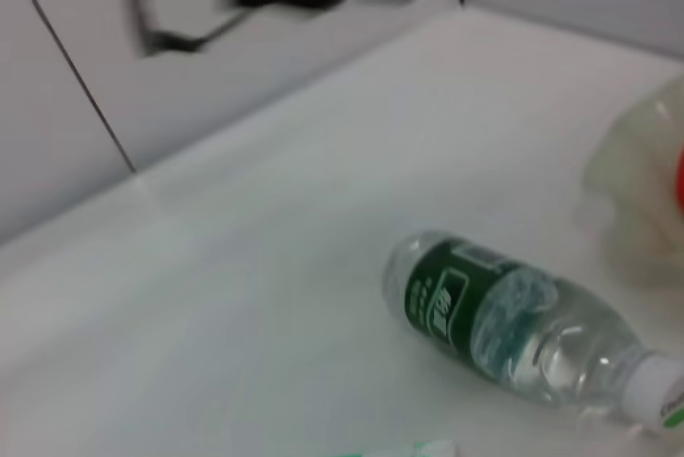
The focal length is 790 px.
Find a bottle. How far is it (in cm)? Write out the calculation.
Location: (522, 325)
Opposite edges: (514, 392), (565, 280)
Size in pixels = √((565 − 514)² + (392 − 280)²) = 123 px
Physical size ≈ 6.0 cm
Distance = focal length × physical size ÷ size in pixels = 790 × 6.0 ÷ 123 = 38.5 cm
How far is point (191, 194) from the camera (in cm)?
75.1
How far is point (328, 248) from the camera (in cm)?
59.2
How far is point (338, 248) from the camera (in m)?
0.587
